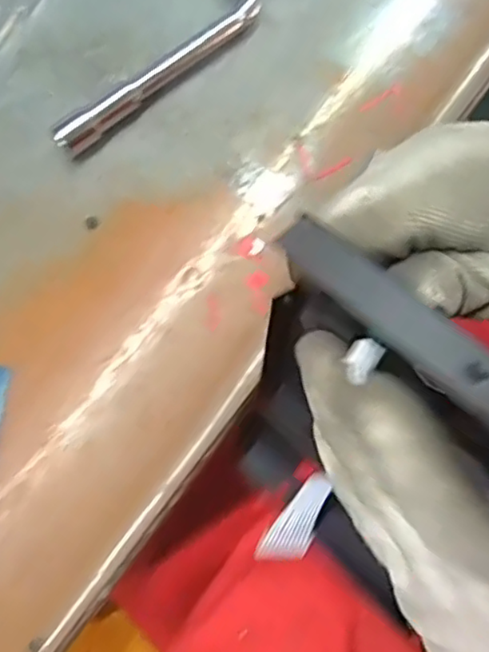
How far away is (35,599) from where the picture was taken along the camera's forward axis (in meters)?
0.313

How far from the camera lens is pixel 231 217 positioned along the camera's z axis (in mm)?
347

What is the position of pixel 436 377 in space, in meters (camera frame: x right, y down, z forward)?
(0.046, 0.012, 0.156)

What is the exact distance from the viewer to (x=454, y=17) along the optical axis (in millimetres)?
380

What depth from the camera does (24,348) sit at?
0.335m

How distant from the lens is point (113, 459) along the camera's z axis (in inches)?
13.01

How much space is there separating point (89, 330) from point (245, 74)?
17.2 cm

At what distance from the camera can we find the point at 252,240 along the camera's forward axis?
1.125 ft

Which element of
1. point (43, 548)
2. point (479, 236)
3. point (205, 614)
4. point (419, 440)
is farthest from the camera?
point (205, 614)

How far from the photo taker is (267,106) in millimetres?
358

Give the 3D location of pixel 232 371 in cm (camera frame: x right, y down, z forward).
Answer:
(-0.7, 2.4, 34.6)

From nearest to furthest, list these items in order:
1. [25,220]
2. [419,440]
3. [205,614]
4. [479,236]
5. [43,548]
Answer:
[419,440]
[479,236]
[43,548]
[25,220]
[205,614]

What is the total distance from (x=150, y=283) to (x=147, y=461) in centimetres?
9.4

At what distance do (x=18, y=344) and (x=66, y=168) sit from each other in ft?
0.344

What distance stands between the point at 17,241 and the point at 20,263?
13 mm

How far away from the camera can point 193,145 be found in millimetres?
353

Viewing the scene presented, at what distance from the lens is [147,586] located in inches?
19.36

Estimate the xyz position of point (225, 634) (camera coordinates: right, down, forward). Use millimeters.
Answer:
(-15, 229, 493)

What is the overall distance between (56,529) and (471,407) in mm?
236

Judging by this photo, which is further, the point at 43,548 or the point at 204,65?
the point at 204,65

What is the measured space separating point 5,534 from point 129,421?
0.080 m

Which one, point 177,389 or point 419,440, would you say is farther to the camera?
point 177,389
